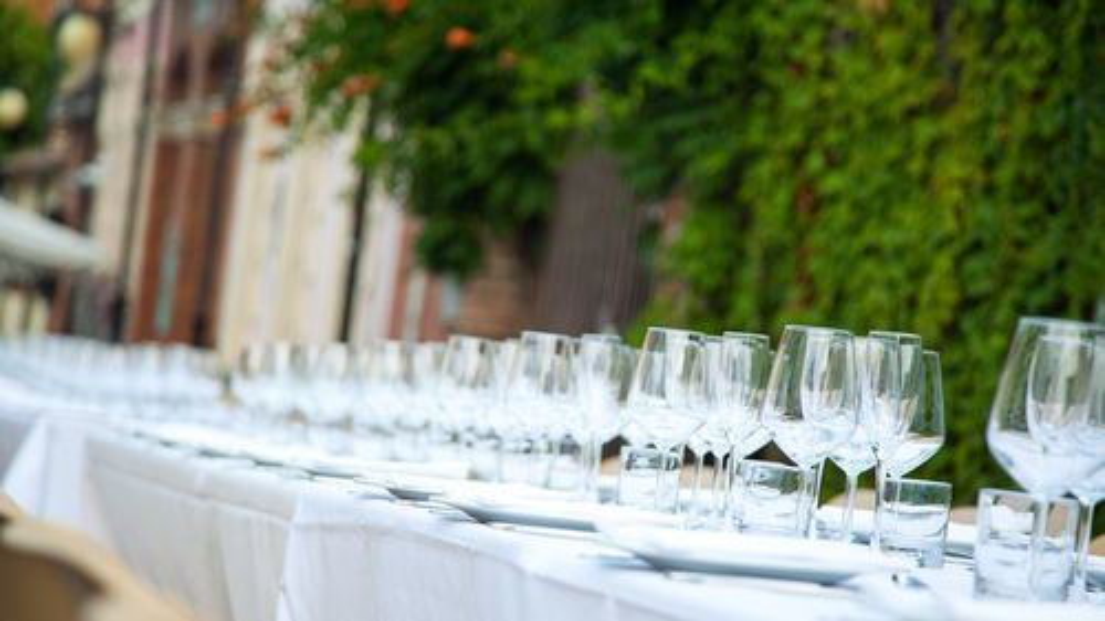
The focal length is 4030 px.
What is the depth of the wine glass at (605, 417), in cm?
649.7
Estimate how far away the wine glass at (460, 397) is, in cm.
733.3
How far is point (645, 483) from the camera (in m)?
6.209
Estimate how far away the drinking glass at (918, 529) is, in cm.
546.7
